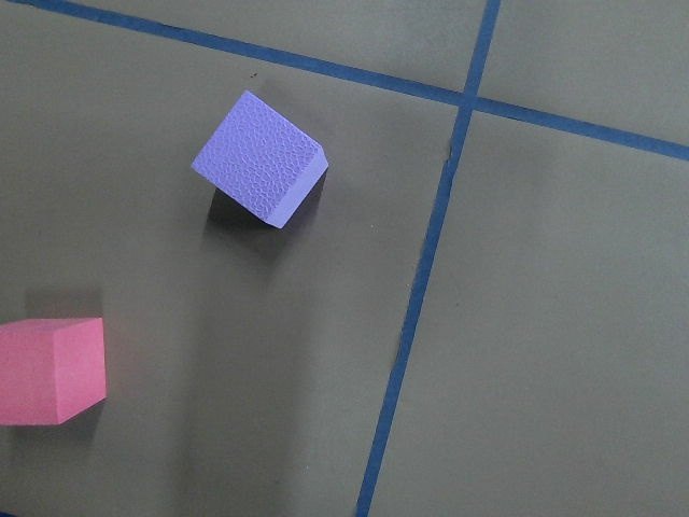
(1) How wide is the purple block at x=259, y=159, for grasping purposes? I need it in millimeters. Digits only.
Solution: 73
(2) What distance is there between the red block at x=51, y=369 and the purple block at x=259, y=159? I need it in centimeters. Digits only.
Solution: 18.6
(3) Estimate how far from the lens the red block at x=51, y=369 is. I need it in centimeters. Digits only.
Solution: 31.2
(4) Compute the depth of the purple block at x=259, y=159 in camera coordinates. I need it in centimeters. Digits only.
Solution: 31.0
